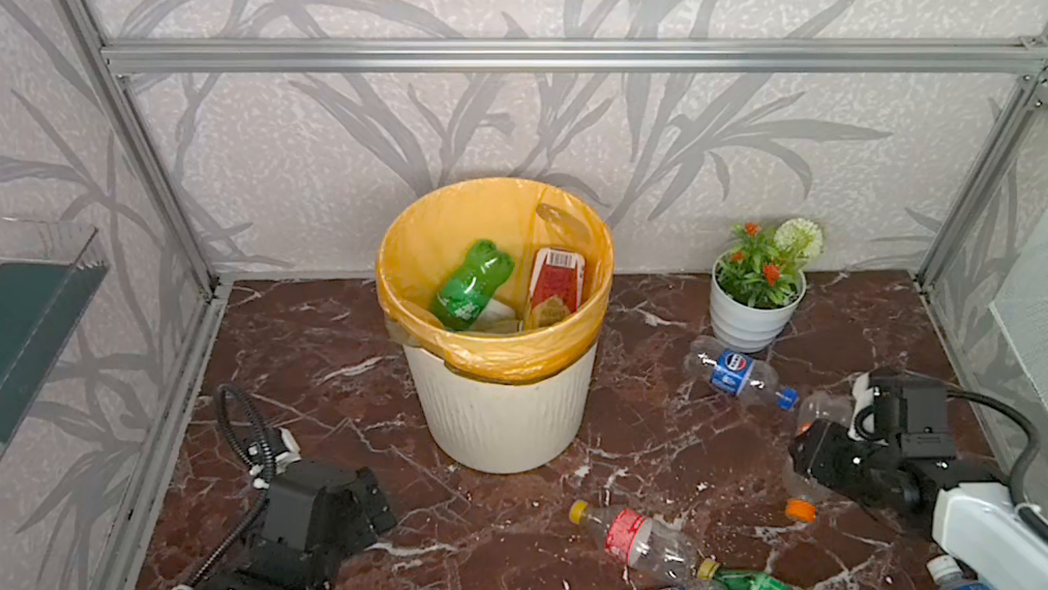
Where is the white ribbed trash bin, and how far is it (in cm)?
(481, 425), 90.4 cm
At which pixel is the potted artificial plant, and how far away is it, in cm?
(758, 285), 103.6 cm
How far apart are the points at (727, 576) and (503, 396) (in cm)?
34.9
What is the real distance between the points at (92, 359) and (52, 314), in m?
0.313
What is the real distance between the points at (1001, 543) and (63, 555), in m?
0.982
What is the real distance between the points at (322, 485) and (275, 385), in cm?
55.1
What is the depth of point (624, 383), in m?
1.106
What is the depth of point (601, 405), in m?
1.076
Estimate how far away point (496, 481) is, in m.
1.001
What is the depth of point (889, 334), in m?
1.166
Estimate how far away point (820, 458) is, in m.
0.816
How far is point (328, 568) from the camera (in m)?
0.640
